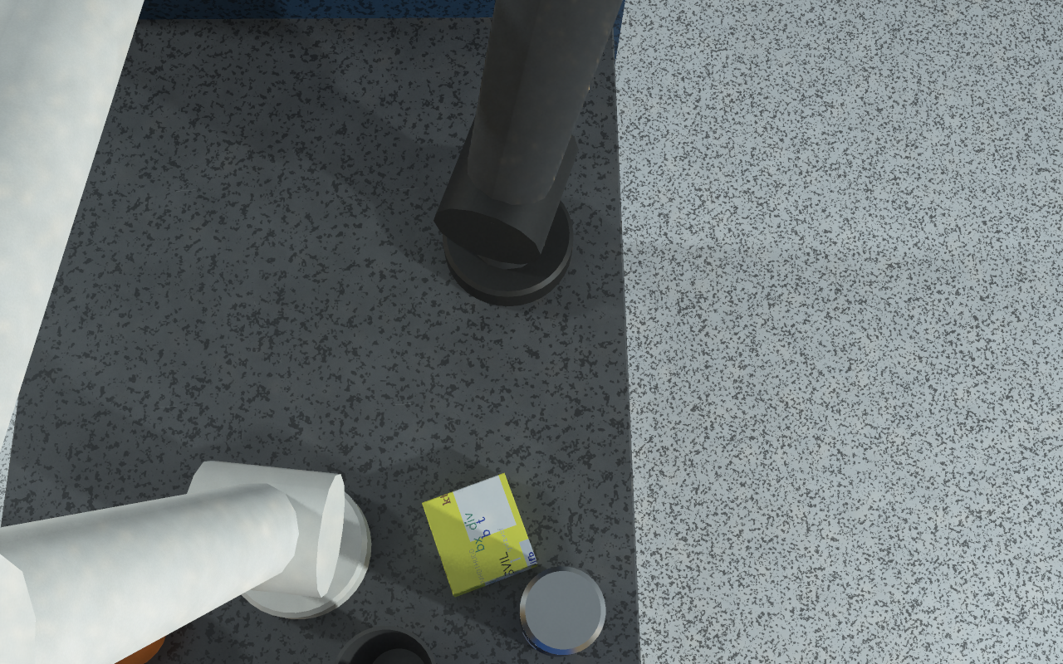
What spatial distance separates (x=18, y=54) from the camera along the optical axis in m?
0.436

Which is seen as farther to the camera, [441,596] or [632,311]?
[632,311]

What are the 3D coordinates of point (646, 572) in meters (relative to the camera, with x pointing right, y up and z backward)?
(0.171, -0.358, -1.579)

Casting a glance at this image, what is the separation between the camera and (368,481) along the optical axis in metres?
0.958

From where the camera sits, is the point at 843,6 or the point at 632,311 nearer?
the point at 632,311

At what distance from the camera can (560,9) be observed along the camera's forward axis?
0.577 meters

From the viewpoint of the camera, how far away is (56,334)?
997mm

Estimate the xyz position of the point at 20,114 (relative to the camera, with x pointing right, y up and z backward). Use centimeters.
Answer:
(-20.0, 8.5, -41.6)

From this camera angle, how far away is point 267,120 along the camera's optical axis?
1068 millimetres

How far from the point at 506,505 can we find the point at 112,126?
553mm

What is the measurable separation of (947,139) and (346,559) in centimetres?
135.4

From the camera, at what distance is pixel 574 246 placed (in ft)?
3.379

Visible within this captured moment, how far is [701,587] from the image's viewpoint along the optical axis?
157.3cm

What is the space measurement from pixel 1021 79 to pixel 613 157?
3.700 feet

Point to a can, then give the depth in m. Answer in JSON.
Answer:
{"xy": [561, 611], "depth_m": 0.808}

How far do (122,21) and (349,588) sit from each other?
53.9 centimetres

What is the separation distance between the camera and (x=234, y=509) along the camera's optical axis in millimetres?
636

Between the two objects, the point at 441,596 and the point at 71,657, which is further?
the point at 441,596
